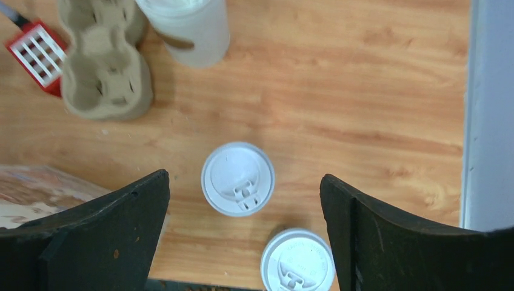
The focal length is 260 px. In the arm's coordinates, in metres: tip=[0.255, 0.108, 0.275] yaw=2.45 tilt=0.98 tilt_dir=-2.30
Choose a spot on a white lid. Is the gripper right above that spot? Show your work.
White lid: at (238, 172)
Going straight down, the gripper lands at: (244, 173)
Gap right in the image ≈ -0.006 m
Gap up in the image ≈ 0.001 m
Image right, in the arm's axes = (cos(yaw), sin(yaw)) = (cos(2.45), sin(2.45)) = (-0.770, 0.638)
Image up, in the arm's axes = (-sin(yaw), cos(yaw)) = (-0.638, -0.770)
Move = gap right × image right + gap up × image up = -0.006 × (-0.770, 0.638) + 0.001 × (-0.638, -0.770) = (0.004, -0.005) m
Target = tip + move = (0.255, 0.108) + (0.004, -0.005) = (0.259, 0.103) m
Length of the move = √(0.004² + (-0.005)²) = 0.006 m
Lined up (within 0.02 m)? 0.006 < 0.02, so yes
